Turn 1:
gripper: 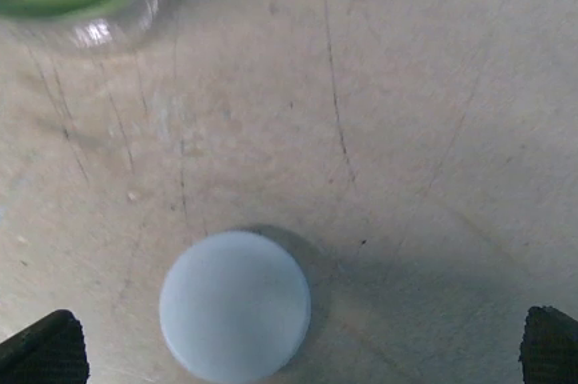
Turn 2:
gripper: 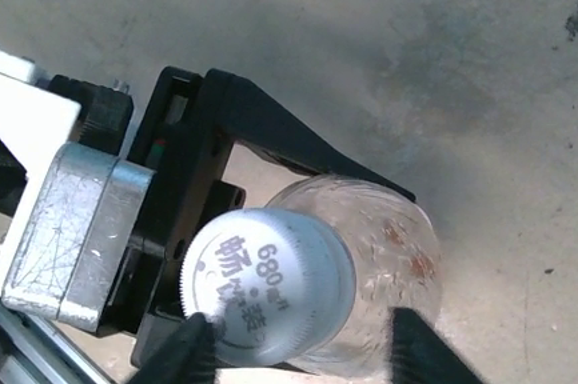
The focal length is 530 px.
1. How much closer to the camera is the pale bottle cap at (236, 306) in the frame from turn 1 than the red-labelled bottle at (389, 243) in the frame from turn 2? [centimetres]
4.2 cm
